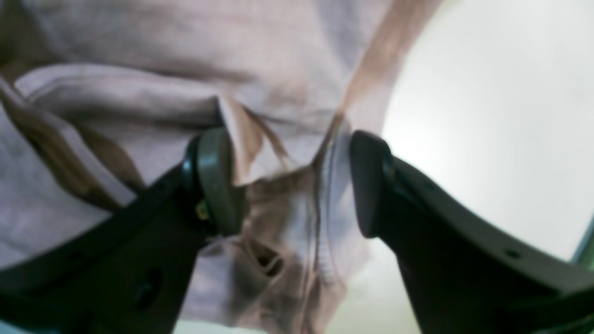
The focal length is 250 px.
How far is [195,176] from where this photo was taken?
0.08 metres

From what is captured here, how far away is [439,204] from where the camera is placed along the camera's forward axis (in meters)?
0.07
